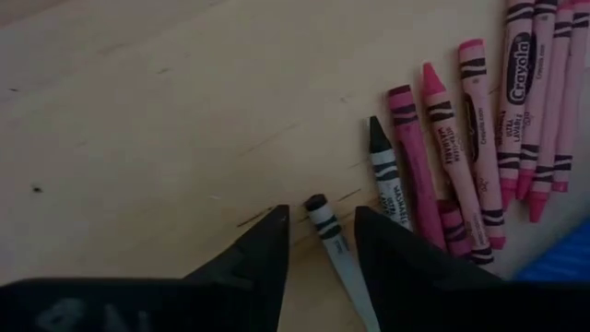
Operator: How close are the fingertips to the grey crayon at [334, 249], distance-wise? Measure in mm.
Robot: 11
